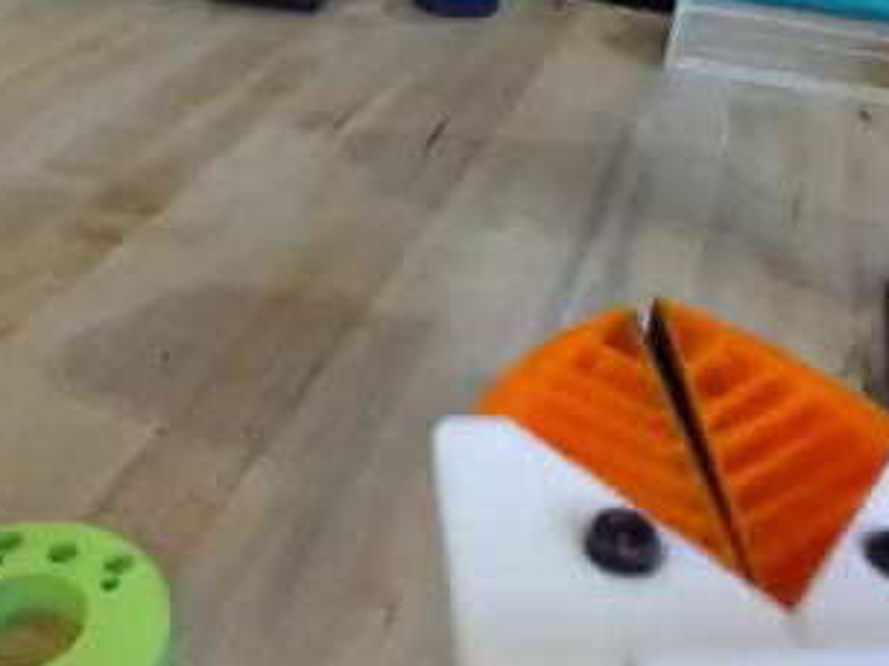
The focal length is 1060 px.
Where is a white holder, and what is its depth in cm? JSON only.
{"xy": [808, 54], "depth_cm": 80.4}
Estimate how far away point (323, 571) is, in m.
0.38
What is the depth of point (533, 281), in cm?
55.4
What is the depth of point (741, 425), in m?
0.14
